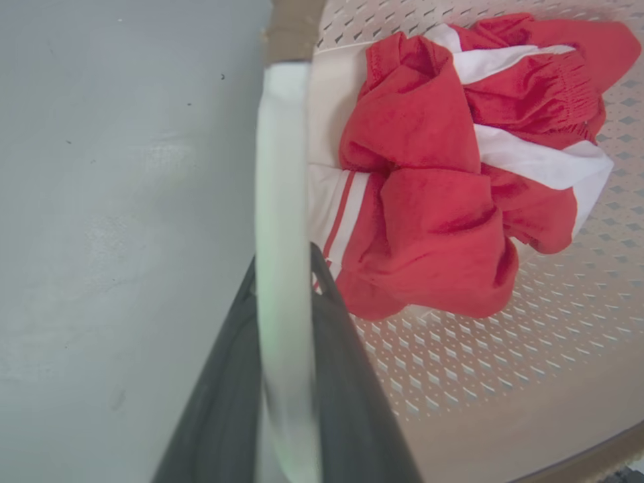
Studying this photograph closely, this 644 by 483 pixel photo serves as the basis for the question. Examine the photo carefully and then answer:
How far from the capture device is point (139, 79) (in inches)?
7.62

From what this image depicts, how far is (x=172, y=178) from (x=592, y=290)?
12.84 inches

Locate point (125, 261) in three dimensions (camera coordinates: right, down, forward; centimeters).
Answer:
(-14.1, 1.5, 22.4)

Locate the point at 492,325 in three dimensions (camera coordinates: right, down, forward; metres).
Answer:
(0.125, 0.062, 0.252)

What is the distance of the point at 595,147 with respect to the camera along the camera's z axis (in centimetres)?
21.9

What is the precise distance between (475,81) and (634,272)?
7.48 inches

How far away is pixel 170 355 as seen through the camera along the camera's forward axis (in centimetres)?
25.6

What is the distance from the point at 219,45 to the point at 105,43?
0.069 m

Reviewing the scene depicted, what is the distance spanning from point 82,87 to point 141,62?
0.130 feet

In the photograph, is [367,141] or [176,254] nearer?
[367,141]

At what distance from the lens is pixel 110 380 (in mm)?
247

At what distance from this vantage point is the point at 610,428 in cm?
18.4

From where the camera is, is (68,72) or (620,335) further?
(620,335)

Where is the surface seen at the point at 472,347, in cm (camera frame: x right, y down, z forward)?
(10.2, 7.2, 23.4)

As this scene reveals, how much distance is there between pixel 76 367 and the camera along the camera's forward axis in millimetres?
236

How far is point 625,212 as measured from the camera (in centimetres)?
26.2

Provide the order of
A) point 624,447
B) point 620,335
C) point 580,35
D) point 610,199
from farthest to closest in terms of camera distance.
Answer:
1. point 610,199
2. point 620,335
3. point 580,35
4. point 624,447

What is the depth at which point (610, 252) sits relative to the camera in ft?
0.881

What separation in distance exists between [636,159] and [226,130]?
30.2 centimetres

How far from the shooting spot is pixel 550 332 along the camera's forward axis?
0.808 feet

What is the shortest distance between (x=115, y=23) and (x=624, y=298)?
0.394m

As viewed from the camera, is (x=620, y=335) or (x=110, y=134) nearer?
(x=110, y=134)

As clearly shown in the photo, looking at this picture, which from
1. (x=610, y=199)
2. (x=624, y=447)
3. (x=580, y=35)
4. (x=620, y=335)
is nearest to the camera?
(x=624, y=447)
